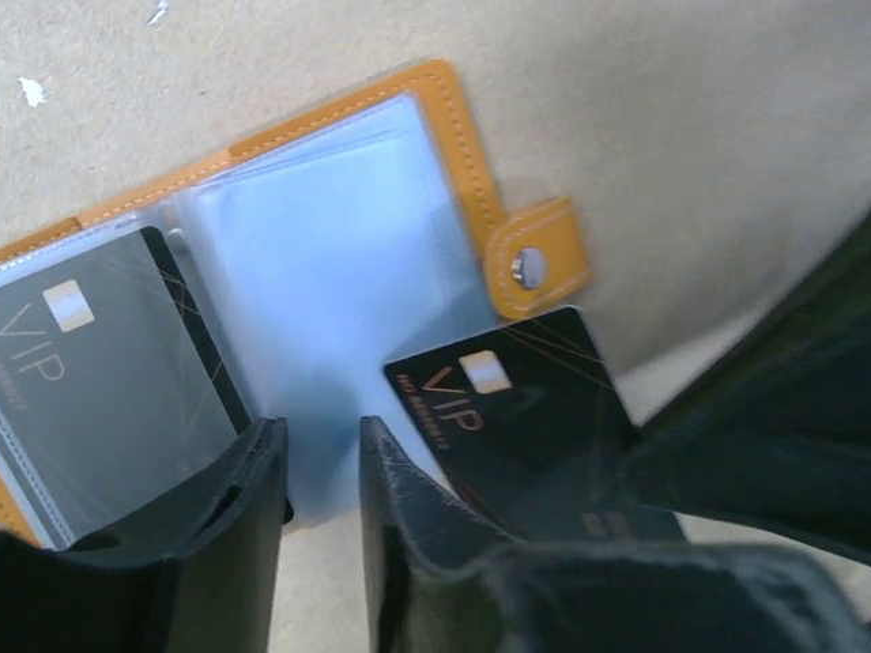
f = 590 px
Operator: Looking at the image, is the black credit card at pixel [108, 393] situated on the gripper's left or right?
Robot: Left
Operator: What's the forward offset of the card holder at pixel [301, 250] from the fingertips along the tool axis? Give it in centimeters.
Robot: 3.3 centimeters
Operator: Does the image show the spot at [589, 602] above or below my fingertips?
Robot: Below
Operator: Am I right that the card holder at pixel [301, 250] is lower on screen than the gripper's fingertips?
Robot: No
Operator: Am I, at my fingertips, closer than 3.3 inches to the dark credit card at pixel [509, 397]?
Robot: Yes
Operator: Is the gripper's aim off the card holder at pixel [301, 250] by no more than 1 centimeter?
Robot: No
